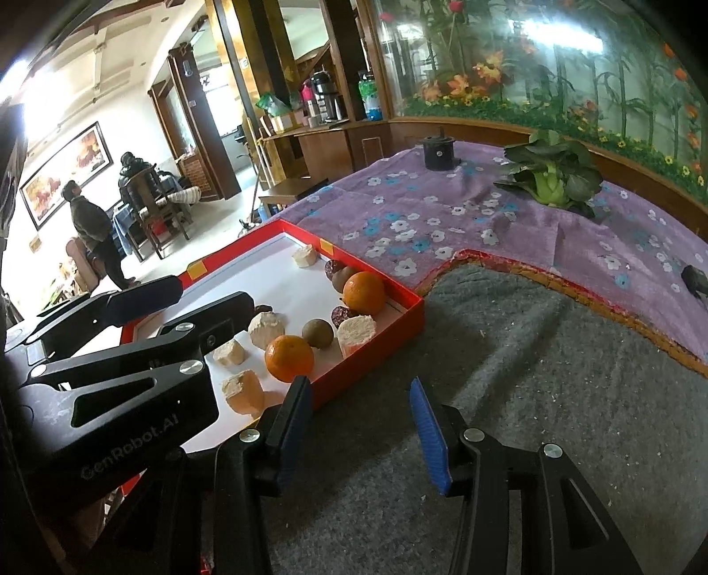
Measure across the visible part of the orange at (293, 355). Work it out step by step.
True size ≈ 3.3 cm
Opposite edges: (266, 367), (310, 348)
Apparent size = √((310 - 266)² + (367 - 348)²) = 48 px
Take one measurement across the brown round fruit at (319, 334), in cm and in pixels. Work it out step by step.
True size ≈ 2.3 cm
Opposite edges: (307, 322), (329, 344)
Apparent size = √((329 - 307)² + (344 - 322)²) = 31 px
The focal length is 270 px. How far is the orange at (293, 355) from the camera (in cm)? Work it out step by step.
Depth = focal length × true size / apparent size = 270 × 3.3 / 48 = 18.6 cm
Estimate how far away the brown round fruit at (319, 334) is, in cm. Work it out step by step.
Depth = focal length × true size / apparent size = 270 × 2.3 / 31 = 20.0 cm
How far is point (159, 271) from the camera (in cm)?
220.8
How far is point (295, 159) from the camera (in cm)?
194.8
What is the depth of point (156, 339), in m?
0.074
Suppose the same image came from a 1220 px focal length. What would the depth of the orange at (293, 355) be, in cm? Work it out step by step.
Depth = focal length × true size / apparent size = 1220 × 3.3 / 48 = 83.9 cm
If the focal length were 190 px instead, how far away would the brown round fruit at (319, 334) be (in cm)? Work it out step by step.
Depth = focal length × true size / apparent size = 190 × 2.3 / 31 = 14.1 cm
